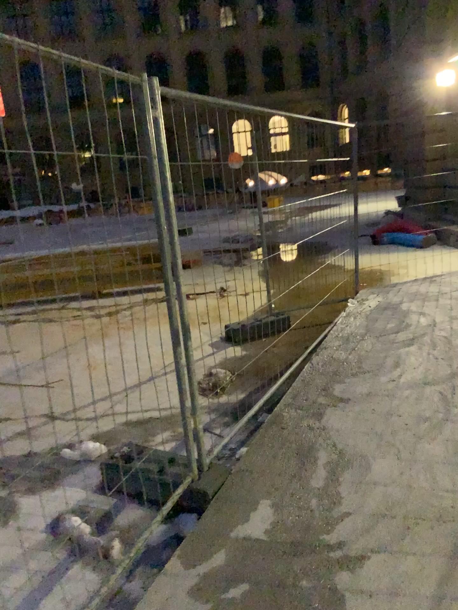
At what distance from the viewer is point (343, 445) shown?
2.64 meters

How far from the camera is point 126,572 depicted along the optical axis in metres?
1.99

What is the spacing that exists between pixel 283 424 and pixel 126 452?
0.90 m

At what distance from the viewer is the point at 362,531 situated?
2.04 metres

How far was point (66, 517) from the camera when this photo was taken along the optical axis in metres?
2.30

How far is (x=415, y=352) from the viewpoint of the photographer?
12.0 ft

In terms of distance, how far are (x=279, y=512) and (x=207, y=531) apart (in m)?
0.32

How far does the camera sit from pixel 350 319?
4574mm

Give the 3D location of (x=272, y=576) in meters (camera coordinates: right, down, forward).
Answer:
(0.16, 1.03, 1.87)

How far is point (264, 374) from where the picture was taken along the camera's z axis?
3297 mm

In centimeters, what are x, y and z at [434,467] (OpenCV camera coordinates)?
(96, 79, 236)

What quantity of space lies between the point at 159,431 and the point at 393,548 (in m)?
1.70

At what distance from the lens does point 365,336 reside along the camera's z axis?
4.13 meters

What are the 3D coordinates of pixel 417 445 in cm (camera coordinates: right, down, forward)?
(95, 74, 255)

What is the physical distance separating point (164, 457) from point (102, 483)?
342mm

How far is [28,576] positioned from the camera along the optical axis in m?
2.06
